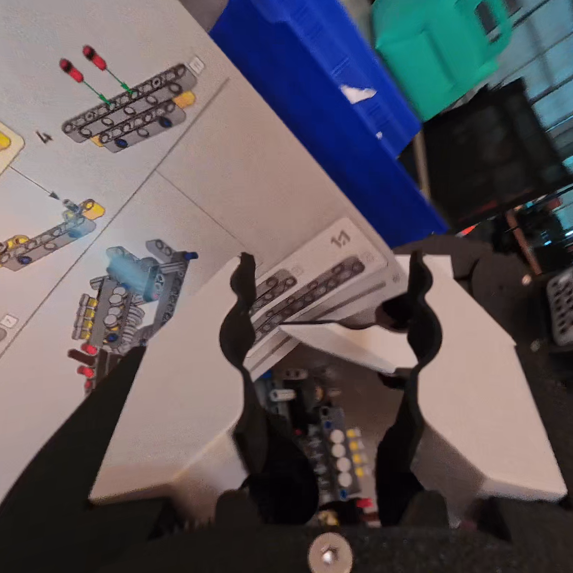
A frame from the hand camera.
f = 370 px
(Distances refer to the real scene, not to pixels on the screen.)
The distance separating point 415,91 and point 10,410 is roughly one thousand two hundred sixty-eight millimetres.
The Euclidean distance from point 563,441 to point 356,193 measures three hundred thirty millimetres.
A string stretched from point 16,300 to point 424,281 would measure one hundred sixty-four millimetres.
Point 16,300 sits one hundred seventy millimetres from the camera.
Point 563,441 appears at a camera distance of sixty-two millimetres.
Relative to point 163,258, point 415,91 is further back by nine hundred twenty-three millimetres.
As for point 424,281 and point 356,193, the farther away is point 356,193.
